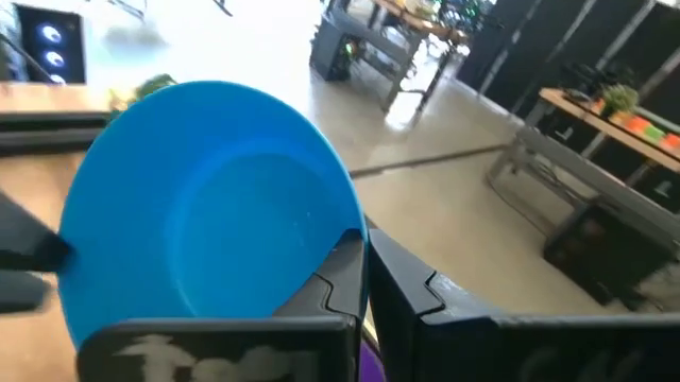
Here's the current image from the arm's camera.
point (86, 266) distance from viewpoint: 0.4 feet
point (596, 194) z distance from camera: 7.2 feet
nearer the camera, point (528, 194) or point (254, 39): point (528, 194)
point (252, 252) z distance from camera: 0.5 feet
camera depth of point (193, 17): 11.9 feet
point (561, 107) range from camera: 7.5 feet
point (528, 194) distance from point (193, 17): 12.2 feet
